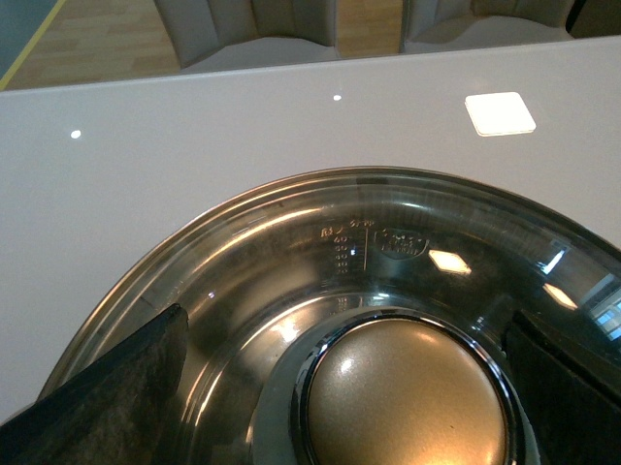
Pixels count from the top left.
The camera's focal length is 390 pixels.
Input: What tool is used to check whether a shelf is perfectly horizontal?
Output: A spirit level
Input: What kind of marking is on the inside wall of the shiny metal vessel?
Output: A printed scale and a logo
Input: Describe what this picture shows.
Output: A shiny metal bowl-like vessel with a round bronze-coloured object in it sits on a pale table, with dark gripper fingers at the lower edges and grey chairs behind.
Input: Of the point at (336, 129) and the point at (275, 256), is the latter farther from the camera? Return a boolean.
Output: false
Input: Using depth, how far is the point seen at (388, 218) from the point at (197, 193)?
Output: 0.26 m
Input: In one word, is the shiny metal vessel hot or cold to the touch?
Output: Can't tell
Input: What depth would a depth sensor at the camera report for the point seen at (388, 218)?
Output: 0.20 m
